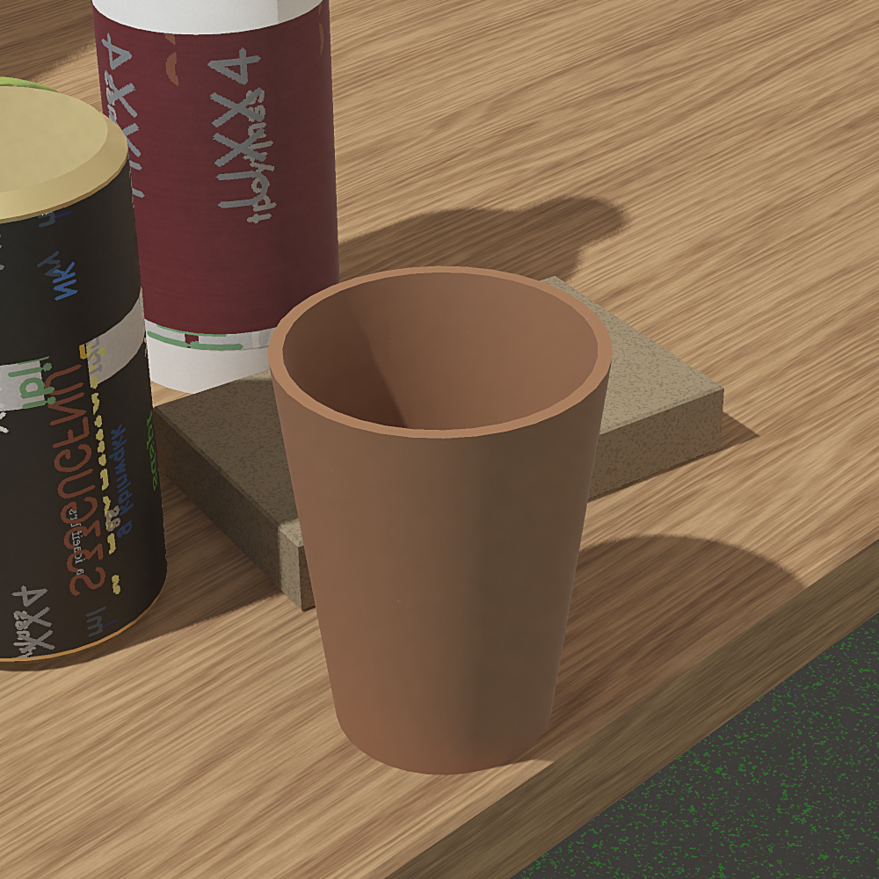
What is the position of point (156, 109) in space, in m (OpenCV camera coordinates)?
(-0.075, -0.087, 0.567)

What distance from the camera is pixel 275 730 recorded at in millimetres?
487

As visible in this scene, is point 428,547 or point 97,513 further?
point 97,513

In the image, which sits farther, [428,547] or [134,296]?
[134,296]

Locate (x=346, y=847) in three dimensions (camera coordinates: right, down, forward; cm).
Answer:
(-2.0, 8.6, 45.5)

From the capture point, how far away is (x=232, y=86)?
56.2 cm

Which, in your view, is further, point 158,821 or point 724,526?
point 724,526

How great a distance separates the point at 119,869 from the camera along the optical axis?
1.476ft

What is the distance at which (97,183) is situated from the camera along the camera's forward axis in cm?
45.6

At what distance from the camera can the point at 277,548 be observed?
52.5cm

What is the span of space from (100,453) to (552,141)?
31.4 cm

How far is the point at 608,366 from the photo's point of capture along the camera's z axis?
1.434ft

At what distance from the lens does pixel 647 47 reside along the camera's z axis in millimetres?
828

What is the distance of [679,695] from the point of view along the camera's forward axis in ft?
1.673

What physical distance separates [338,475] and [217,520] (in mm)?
130

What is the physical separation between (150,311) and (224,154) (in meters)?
0.057

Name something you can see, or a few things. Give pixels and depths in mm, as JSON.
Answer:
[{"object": "cup", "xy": [441, 511], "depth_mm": 426}]

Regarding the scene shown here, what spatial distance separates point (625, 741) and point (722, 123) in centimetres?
32.9
